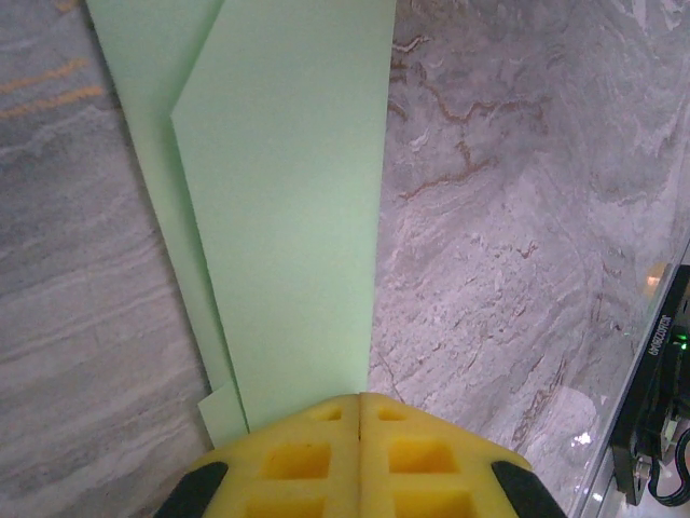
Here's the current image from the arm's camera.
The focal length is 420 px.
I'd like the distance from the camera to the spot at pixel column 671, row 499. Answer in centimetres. ~26.3 cm.
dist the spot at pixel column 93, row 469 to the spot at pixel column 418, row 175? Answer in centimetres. ~8.9 cm.
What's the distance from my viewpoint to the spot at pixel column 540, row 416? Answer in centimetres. ~17.5 cm.
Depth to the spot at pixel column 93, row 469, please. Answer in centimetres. ~6.1 cm.
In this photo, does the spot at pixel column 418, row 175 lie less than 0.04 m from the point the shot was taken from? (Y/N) N.
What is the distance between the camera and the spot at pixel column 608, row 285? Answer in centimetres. ~22.4 cm.
